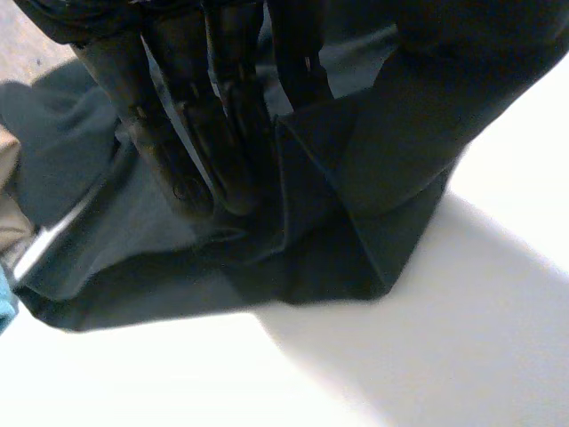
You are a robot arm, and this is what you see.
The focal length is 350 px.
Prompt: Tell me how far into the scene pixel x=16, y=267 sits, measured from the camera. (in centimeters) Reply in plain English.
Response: The estimated depth of pixel x=16, y=267 from the camera is 28.0 centimeters.

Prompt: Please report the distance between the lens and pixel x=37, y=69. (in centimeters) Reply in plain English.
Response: Seen from the camera, pixel x=37, y=69 lies at a depth of 60.9 centimeters.

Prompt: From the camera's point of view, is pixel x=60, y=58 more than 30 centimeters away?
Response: Yes

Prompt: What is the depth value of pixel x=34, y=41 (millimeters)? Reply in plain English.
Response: Measured from the camera, pixel x=34, y=41 is 593 millimeters away.

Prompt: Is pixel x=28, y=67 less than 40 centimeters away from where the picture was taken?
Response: No

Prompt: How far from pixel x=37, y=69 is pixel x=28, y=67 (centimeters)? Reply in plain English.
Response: The vector from pixel x=28, y=67 to pixel x=37, y=69 has a length of 1.4 centimeters.

